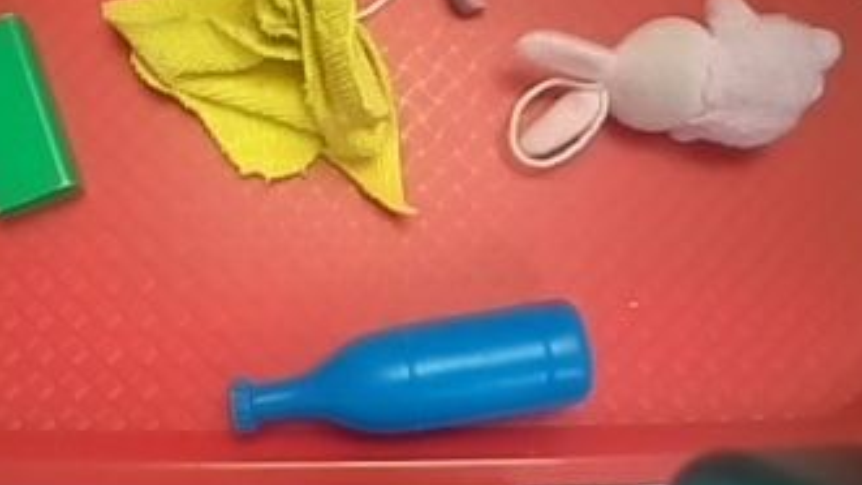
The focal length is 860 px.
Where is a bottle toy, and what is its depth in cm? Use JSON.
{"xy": [425, 371], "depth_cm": 24.9}
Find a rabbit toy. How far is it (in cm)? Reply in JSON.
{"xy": [701, 79], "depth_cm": 24.8}
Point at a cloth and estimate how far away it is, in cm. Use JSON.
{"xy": [277, 40], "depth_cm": 26.0}
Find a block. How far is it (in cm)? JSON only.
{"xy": [9, 118], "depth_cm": 27.0}
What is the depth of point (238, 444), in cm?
26.6
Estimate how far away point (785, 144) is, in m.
0.280
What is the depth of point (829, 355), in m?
0.277
